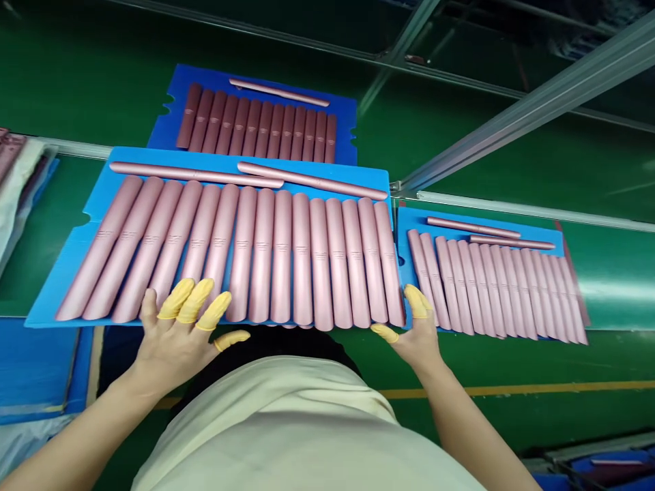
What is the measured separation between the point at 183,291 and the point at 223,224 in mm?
149

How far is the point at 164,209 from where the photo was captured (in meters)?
0.290

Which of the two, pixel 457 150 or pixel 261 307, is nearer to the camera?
pixel 261 307

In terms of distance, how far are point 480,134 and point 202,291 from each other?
50.1 centimetres

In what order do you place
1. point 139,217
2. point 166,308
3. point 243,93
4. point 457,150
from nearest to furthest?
point 166,308 → point 139,217 → point 457,150 → point 243,93

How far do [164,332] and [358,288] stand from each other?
0.830ft

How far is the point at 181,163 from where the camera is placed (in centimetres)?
31.1

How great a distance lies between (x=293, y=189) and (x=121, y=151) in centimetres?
28.8

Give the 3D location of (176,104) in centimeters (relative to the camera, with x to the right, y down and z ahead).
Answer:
(-34.9, -43.8, 44.3)

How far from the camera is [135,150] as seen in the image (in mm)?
301

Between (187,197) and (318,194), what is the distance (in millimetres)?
215

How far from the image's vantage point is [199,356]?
0.212 meters

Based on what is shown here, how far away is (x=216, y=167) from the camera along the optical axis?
1.060ft

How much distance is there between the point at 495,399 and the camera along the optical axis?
156.3 cm

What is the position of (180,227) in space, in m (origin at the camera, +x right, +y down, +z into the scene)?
(-0.216, -0.036, 0.289)

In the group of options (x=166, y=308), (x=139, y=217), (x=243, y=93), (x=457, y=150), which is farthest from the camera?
(x=243, y=93)

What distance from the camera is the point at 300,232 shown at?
342 mm

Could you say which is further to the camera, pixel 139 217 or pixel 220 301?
pixel 139 217

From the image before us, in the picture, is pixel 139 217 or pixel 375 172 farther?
pixel 375 172

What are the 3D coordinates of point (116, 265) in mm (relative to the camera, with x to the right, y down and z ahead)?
(-273, 35, 243)

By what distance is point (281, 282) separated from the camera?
0.304 metres

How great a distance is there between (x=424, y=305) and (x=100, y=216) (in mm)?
495

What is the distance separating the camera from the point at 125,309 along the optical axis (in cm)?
23.2
